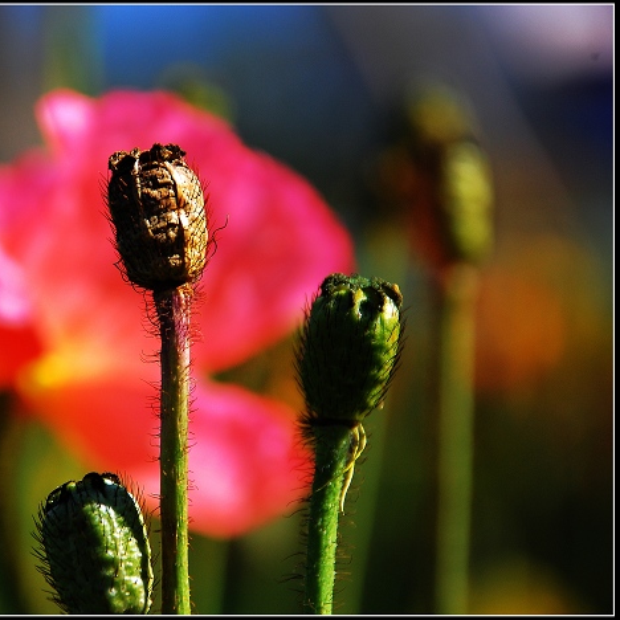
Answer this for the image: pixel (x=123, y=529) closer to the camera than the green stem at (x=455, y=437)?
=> Yes.
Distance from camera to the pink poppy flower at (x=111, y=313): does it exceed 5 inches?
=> Yes.
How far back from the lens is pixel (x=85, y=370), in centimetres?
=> Estimated at 17.6 centimetres.
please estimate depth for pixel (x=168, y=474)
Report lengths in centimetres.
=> The camera is 10.3 centimetres from pixel (x=168, y=474).
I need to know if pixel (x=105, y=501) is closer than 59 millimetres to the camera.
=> No.
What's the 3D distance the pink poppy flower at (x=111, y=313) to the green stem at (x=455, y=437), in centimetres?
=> Around 4.5 centimetres, point to point.
